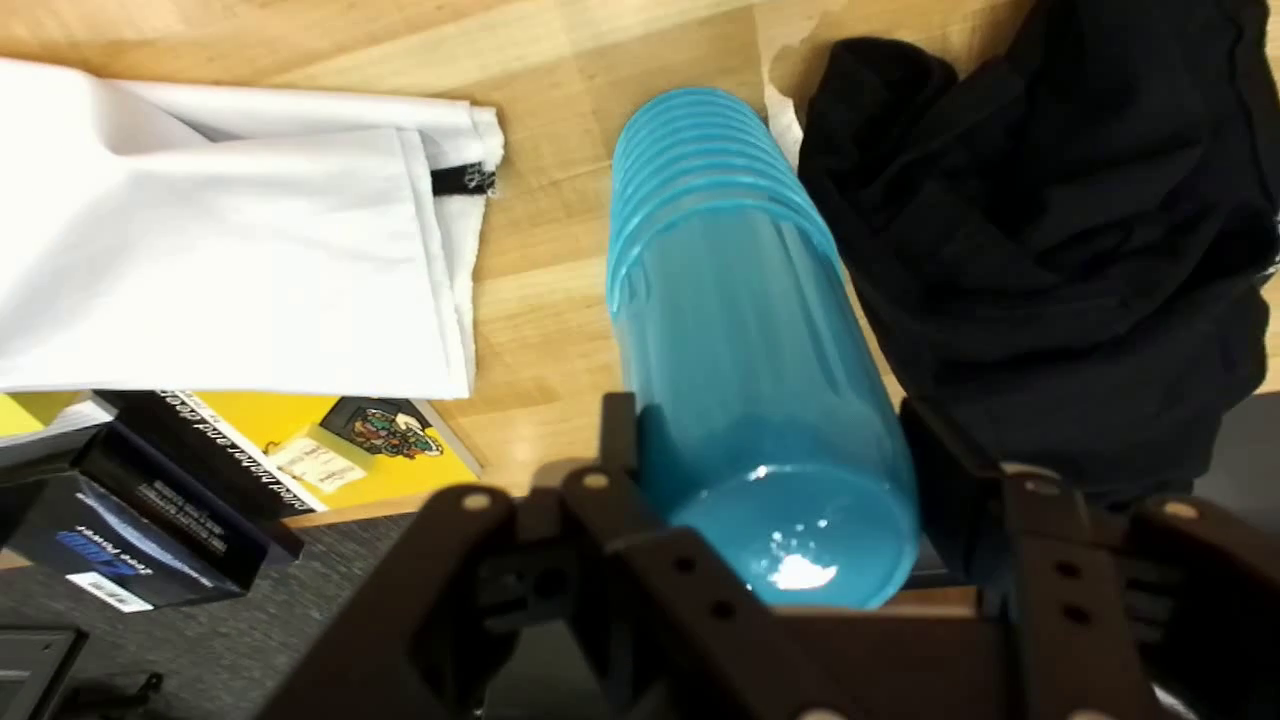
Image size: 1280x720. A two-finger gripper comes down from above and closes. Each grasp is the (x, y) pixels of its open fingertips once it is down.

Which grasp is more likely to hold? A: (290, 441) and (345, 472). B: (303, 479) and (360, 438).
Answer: B

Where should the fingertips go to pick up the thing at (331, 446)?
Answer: [[265, 425], [366, 486]]

